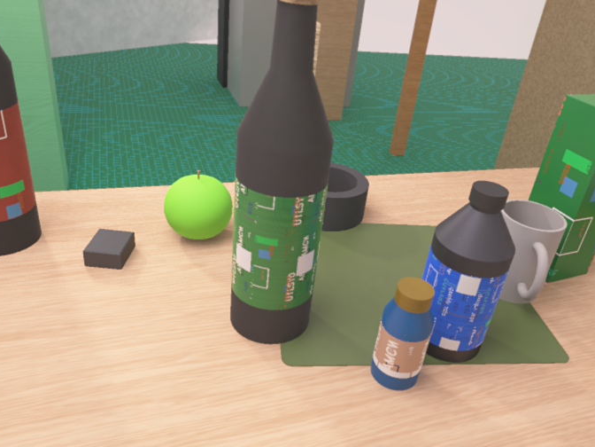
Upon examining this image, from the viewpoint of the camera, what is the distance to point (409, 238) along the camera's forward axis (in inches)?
25.75

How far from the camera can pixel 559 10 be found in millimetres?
2194

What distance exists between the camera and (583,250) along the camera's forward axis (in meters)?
0.591

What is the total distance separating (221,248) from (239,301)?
14.7 centimetres

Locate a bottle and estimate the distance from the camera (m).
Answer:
[467,272], 0.419 m

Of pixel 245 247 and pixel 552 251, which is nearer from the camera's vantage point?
pixel 245 247

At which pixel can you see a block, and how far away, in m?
(109,249), 0.540 m

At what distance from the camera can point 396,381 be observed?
0.429 m

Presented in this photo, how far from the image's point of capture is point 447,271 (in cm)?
43.0

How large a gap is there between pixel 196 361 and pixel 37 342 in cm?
13.4

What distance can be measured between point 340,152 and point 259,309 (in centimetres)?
246.0

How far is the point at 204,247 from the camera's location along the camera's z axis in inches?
23.49

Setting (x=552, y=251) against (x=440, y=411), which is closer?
(x=440, y=411)

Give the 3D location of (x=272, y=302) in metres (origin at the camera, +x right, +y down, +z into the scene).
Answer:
(-0.022, 0.068, 0.445)

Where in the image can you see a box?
(589, 172)

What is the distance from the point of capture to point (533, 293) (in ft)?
1.656

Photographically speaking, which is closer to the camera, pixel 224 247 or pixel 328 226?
pixel 224 247

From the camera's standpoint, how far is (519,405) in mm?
432

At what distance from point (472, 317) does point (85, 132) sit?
2.670 m

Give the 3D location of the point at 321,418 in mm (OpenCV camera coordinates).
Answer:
(19, 153, 406)
